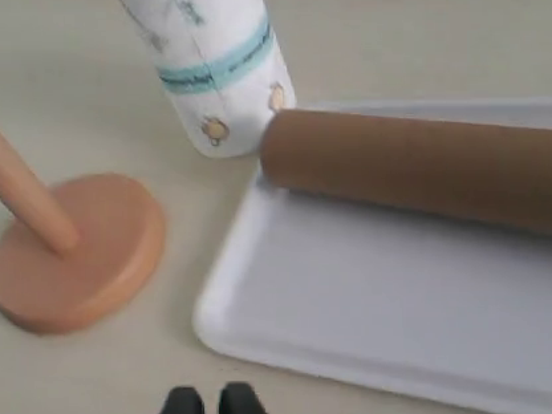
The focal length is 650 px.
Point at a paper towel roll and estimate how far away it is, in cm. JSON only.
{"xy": [199, 16], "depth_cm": 36.6}
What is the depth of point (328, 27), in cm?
51.8
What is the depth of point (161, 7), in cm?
36.1
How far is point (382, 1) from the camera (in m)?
0.514
